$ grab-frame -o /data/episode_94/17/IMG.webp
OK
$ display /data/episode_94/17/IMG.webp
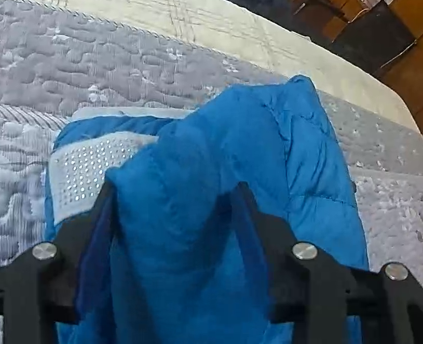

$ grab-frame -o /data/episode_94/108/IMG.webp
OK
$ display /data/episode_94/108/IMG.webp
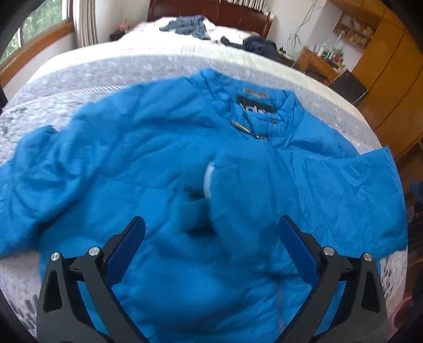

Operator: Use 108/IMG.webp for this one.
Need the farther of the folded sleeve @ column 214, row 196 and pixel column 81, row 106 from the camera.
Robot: pixel column 81, row 106
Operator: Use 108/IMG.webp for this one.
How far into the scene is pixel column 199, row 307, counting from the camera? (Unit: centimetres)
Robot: 9.2
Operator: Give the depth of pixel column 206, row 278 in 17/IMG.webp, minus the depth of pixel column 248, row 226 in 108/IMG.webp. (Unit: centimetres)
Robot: 2.2
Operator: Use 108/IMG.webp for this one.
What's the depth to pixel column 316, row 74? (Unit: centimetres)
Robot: 139.6
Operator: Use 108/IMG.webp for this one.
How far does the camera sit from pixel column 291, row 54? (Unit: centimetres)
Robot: 198.5
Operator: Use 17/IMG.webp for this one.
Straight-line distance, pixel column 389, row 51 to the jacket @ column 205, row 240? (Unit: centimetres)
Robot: 205.3
